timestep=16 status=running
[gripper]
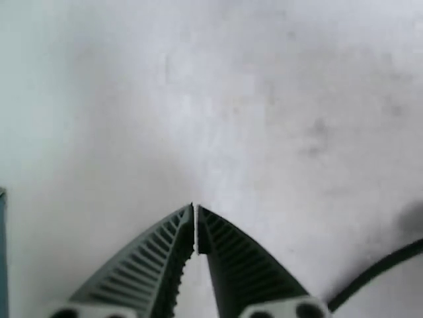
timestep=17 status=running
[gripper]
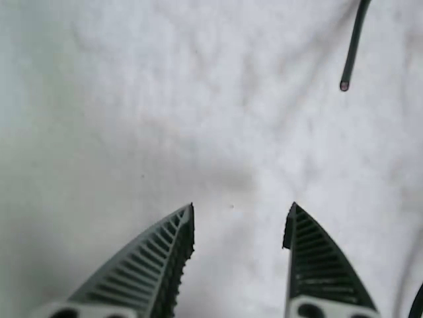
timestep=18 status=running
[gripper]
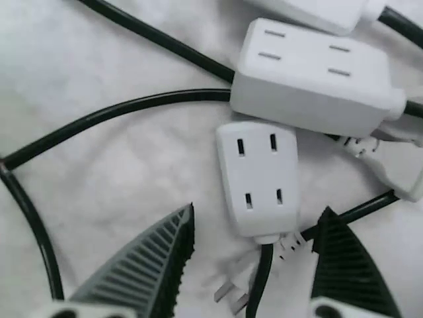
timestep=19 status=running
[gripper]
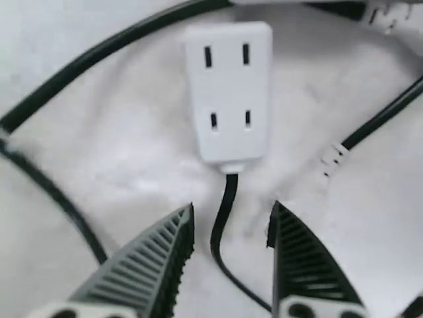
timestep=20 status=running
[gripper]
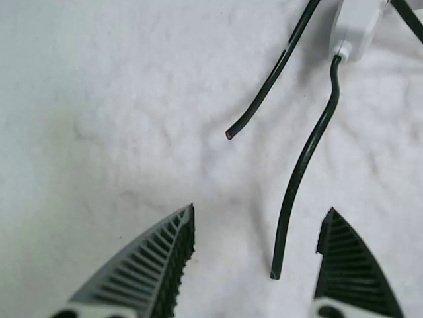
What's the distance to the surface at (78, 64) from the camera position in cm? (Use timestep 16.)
Somewhere near 15.4 cm.

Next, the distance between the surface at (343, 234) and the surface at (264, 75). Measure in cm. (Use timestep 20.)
That's roughly 9.0 cm.

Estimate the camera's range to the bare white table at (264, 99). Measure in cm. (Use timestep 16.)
It's 13.8 cm away.

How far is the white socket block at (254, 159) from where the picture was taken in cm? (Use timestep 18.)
Roughly 10.7 cm.

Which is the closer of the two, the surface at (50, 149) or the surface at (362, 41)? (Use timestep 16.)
That would be the surface at (362, 41).

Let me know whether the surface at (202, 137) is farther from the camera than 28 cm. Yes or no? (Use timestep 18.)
No

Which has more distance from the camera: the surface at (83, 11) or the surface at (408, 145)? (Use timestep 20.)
the surface at (83, 11)

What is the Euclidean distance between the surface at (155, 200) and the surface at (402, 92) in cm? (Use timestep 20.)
Roughly 13.5 cm in a straight line.

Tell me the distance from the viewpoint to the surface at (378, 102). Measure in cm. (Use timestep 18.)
8.6 cm, roughly.

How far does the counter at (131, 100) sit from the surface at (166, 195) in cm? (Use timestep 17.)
I get 4.6 cm.

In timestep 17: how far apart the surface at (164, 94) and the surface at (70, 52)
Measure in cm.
I'd say 4.5 cm.

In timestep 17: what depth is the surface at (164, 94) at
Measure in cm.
The camera is 13.1 cm from the surface at (164, 94).

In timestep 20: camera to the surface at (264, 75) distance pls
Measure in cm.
I'd estimate 15.9 cm.

